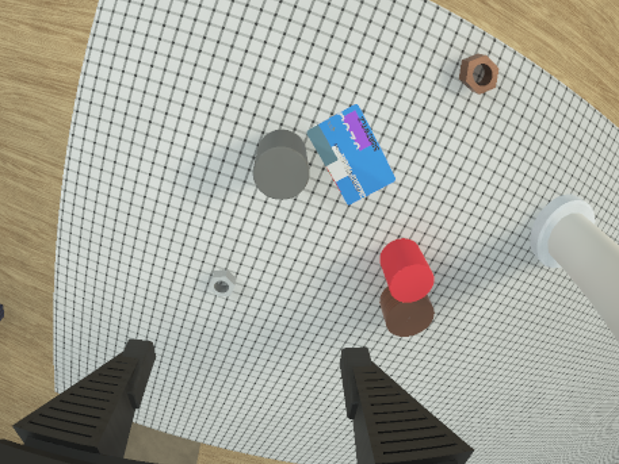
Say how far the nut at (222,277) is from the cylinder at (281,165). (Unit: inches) That's roughly 6.2 inches.
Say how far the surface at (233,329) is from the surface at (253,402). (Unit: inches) That's roughly 5.8 inches.
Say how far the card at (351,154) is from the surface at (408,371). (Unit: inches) That's roughly 12.6 inches.
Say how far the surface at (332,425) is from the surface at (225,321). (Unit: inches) That's roughly 10.4 inches.
